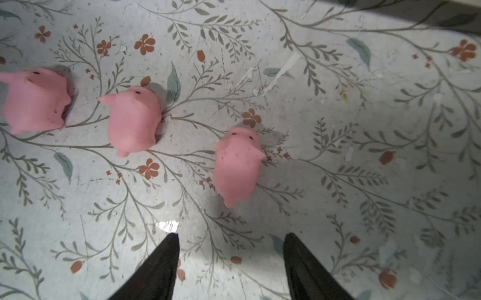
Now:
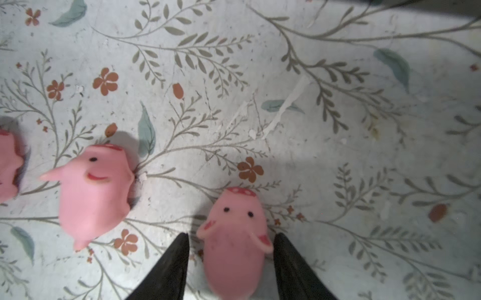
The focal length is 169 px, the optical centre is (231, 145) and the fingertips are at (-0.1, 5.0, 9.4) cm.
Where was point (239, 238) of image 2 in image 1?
[242, 150]
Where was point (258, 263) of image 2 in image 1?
[255, 170]
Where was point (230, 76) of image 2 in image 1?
[241, 48]
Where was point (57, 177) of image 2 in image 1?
[109, 101]
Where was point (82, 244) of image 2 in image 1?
[123, 153]
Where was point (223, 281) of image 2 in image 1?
[228, 182]
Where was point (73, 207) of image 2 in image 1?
[119, 125]
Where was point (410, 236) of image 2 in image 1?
[366, 173]
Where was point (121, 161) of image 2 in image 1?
[155, 100]
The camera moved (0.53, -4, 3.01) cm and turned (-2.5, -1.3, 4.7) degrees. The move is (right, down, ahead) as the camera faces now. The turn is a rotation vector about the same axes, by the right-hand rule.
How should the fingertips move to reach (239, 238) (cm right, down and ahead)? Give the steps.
In image 1: (242, 150)
Lens distortion: small
Corrected for the turn = (242, 150) rotated by (2.5, 1.3, -4.7) degrees = (246, 142)
Shift in y = 142 - 238 = -96 px
Pixels from centre = 142 - 145 = -3 px
Depth = (focal length * move down - pixels from centre * move ahead) / shift = (169 * (-4) - (-3) * 3.01) / (-96) = (-676 - (-9.03)) / (-96) = -666.97 / (-96) = 6.9 cm
Right of the camera: about 0.3 cm
Down from the camera: about 3.6 cm
Offset = (right, down, depth) - fingertips = (0.3, 3.6, 6.9) - (-0.1, 5.0, 9.4) = (0.4, -1.4, -2.5) cm
If I closed now, would that point be between the fingertips? no
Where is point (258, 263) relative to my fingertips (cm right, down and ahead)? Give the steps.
In image 1: (255, 170)
Lens distortion: small
Corrected for the turn = (255, 170) rotated by (2.5, 1.3, -4.7) degrees = (260, 160)
Shift in y = 160 - 263 = -103 px
Pixels from centre = 160 - 145 = 15 px
Depth = (focal length * move down - pixels from centre * move ahead) / shift = (169 * (-4) - 15 * 3.01) / (-103) = (-676 - 45.15) / (-103) = -721.15 / (-103) = 7.0 cm
Right of the camera: about 1.1 cm
Down from the camera: about 4.6 cm
Offset = (right, down, depth) - fingertips = (1.1, 4.6, 7.0) - (-0.1, 5.0, 9.4) = (1.2, -0.4, -2.4) cm
If I closed now, would that point be between the fingertips? maybe
